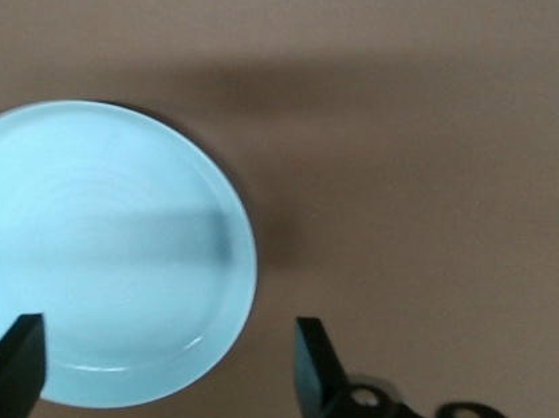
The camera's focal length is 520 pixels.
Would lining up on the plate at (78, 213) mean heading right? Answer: No.
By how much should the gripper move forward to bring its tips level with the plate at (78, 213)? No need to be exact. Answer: About 13 centimeters.
